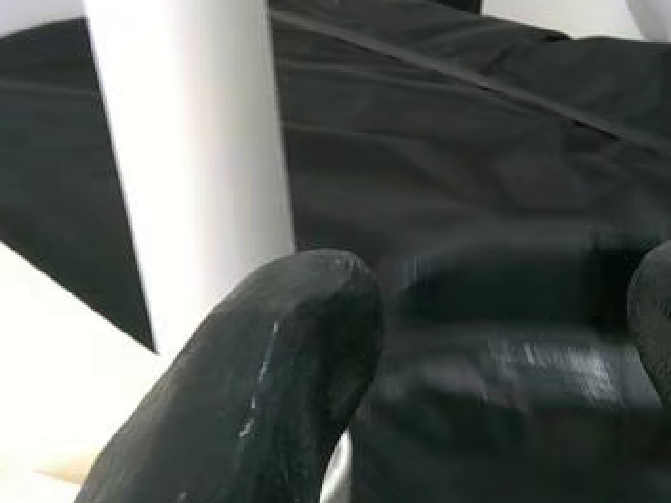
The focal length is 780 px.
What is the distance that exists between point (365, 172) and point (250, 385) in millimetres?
324

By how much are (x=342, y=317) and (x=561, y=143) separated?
35.6cm

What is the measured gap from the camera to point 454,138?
0.42 metres

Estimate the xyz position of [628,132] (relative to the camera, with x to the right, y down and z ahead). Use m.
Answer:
(0.164, -0.067, 0.418)

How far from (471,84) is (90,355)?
314 mm

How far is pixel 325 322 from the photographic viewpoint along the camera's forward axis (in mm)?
79

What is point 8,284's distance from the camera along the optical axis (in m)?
0.30

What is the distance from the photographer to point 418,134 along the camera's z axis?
1.400 ft

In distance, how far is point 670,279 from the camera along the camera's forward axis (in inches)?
3.46

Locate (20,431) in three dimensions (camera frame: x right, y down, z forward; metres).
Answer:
(-0.088, 0.051, 0.234)

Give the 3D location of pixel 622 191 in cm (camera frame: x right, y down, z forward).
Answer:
(13.8, -2.9, 36.1)

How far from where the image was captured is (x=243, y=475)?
0.06 m

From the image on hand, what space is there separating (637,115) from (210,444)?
42.7 cm

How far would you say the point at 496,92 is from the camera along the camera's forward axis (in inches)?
18.68

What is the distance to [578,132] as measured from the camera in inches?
16.68

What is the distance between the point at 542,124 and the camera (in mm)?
432

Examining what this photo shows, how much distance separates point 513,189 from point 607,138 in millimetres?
85
